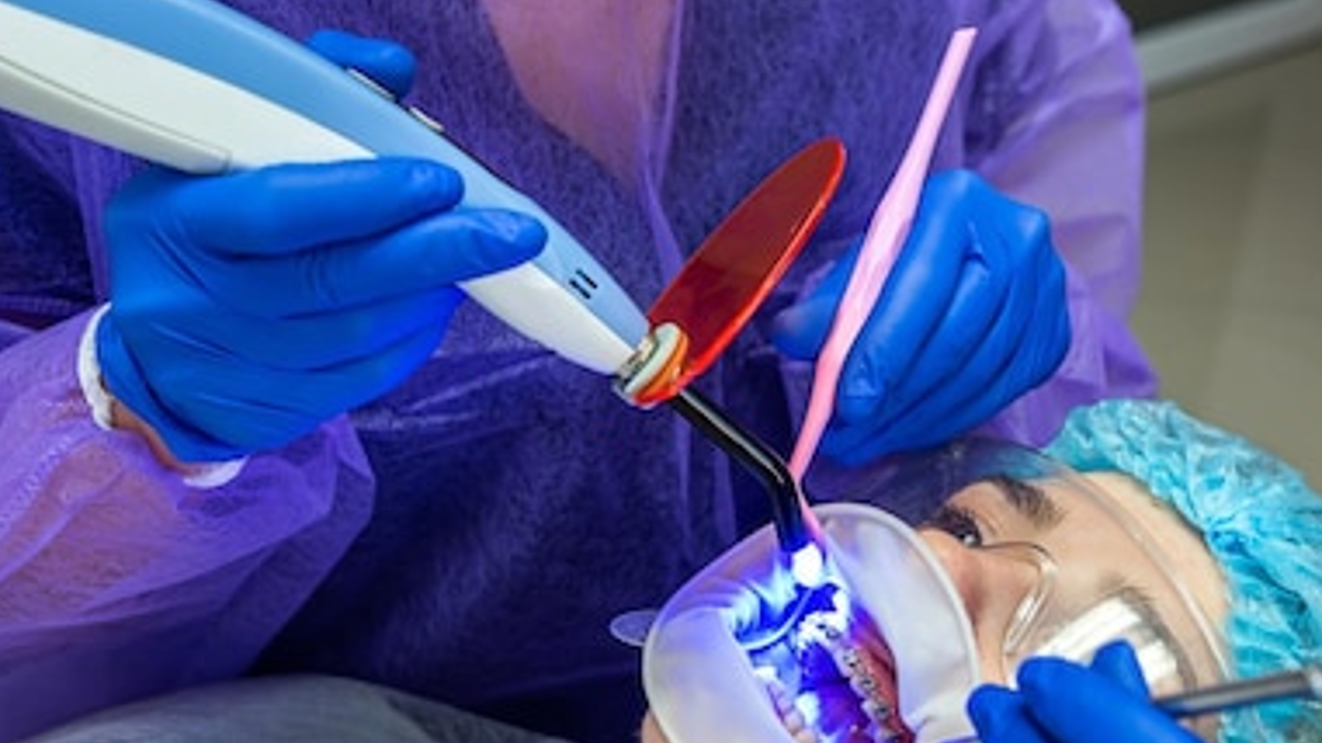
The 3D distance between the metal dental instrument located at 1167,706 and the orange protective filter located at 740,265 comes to 216 millimeters.
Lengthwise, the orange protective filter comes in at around 108 millimeters.
